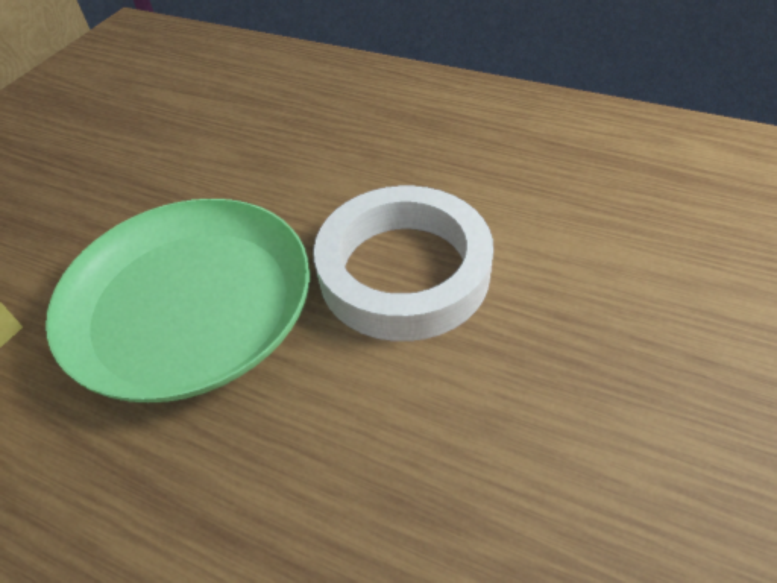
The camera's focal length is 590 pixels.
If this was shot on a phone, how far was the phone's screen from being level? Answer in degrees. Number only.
40

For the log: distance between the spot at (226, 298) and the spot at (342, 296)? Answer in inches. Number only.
3.0

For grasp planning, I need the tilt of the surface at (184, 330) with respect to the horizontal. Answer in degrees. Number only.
0

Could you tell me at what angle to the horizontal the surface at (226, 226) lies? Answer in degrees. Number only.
32

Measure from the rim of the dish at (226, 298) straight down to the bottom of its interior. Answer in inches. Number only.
0.7

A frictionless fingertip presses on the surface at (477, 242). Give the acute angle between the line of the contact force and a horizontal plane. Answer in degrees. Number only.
90

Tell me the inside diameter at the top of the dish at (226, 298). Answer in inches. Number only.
5.7

